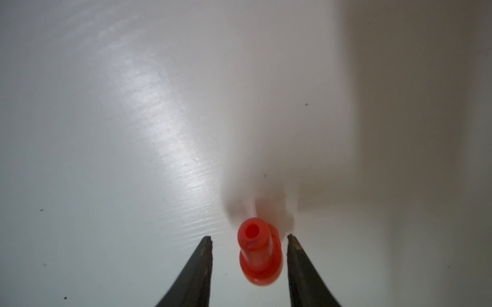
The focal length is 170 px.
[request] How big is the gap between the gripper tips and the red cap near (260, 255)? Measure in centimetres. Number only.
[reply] 0.6
